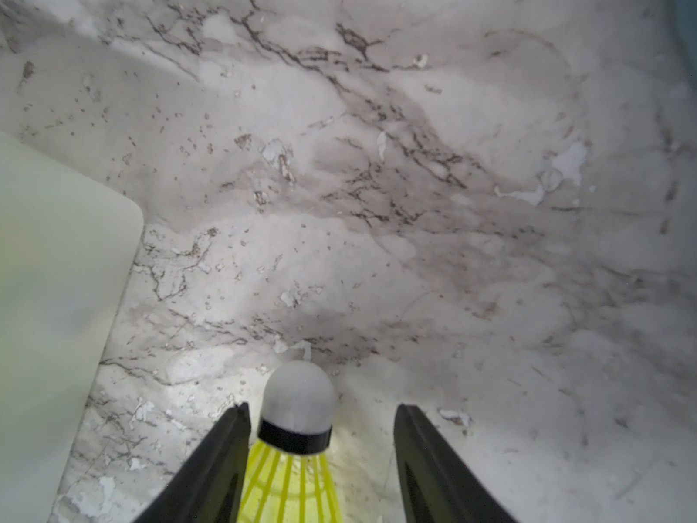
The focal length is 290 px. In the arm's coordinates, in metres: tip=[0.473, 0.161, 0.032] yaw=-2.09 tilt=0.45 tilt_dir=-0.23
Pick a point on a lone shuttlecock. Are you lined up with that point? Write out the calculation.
Lone shuttlecock: at (296, 407)
Going straight down, the gripper lands at: (315, 426)
Error right in the picture ~ -0.007 m
Error up in the picture ~ 0.006 m
Picture right, in the arm's axes = (cos(yaw), sin(yaw)) = (cos(-2.09), sin(-2.09)) = (-0.496, -0.868)
Picture up, in the arm's axes = (-sin(yaw), cos(yaw)) = (0.868, -0.496)
Move = error right * picture right + error up * picture up = -0.007 * (-0.496, -0.868) + 0.006 * (0.868, -0.496) = (0.009, 0.003) m
Goal = tip + move = (0.473, 0.161) + (0.009, 0.003) = (0.482, 0.164) m
Length of the move = sqrt(0.009**2 + 0.003**2) = 0.009 m
Lined up (within 0.02 m)? 0.009 < 0.02, so yes
